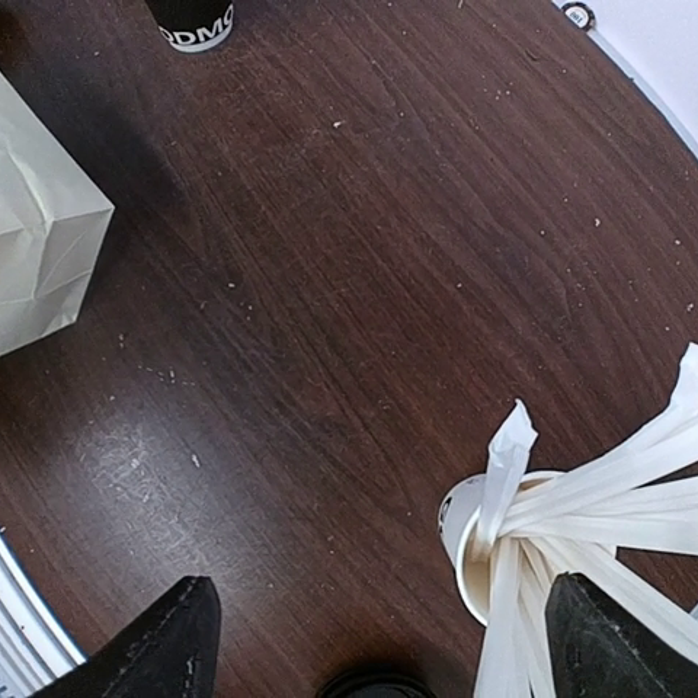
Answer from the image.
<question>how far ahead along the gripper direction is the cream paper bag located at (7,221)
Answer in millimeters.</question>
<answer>142 mm</answer>
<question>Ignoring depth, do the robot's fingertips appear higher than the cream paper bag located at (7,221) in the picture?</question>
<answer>no</answer>
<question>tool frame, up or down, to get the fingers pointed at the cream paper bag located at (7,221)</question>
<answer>up</answer>
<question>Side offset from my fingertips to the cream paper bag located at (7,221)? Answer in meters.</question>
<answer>0.188 m left</answer>
